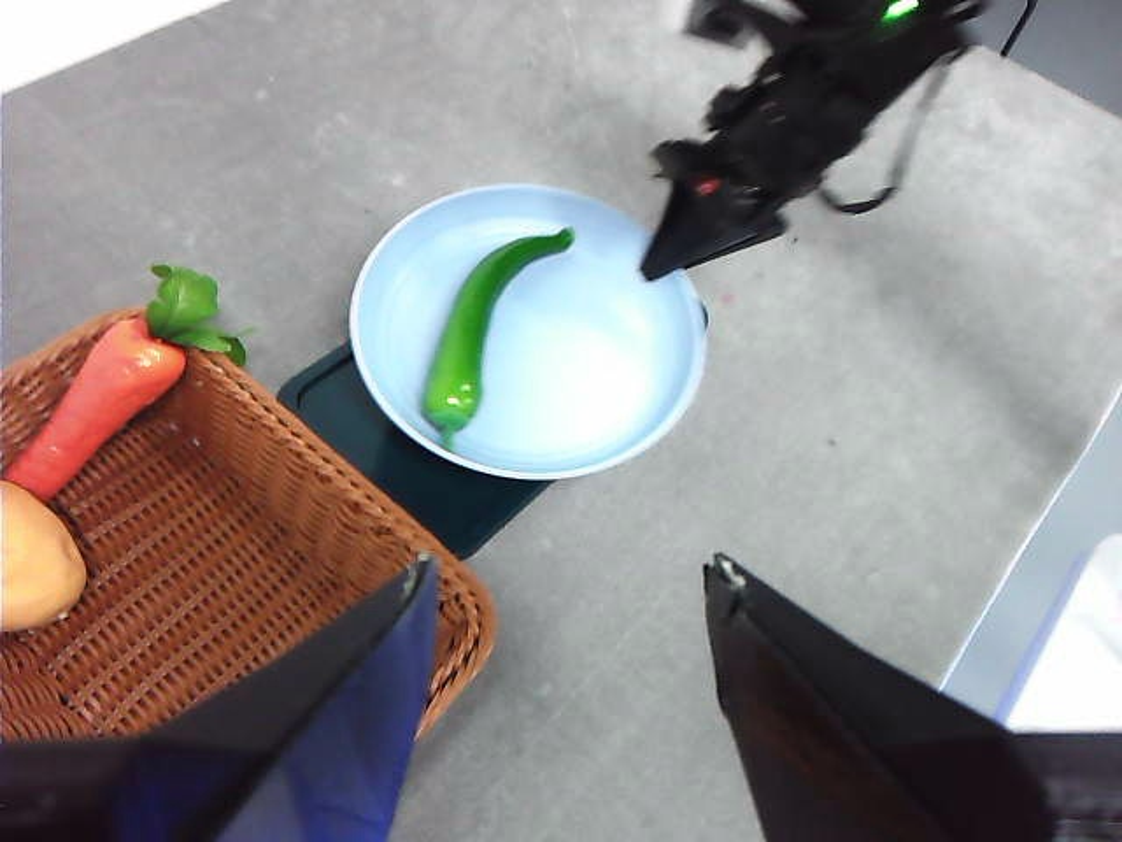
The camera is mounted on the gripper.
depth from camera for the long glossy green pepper Estimated at 49.2 cm.
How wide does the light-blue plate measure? 21.9 cm, roughly.
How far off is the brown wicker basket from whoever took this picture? I'd estimate 41.9 cm.
